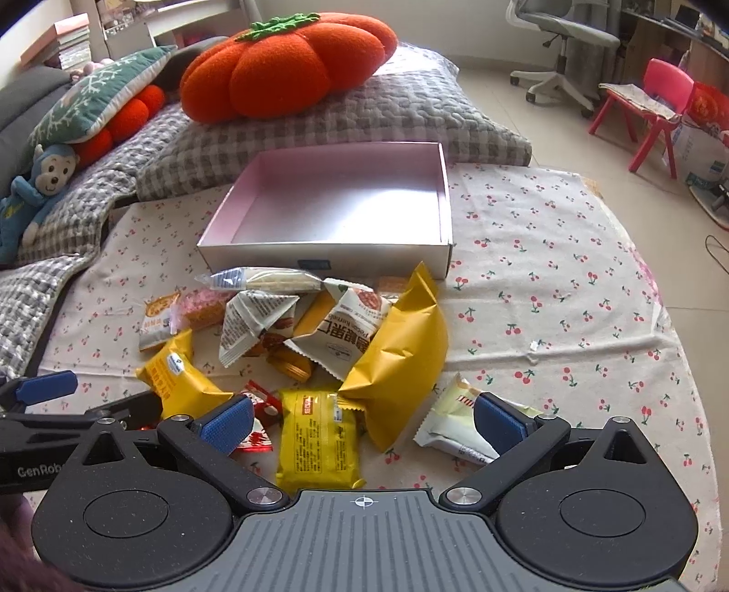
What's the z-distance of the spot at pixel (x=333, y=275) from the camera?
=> 0.327 metres
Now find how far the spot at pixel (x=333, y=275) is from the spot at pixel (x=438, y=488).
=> 0.213 metres
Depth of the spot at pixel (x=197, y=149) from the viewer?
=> 0.439 metres
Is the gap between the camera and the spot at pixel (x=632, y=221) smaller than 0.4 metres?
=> No
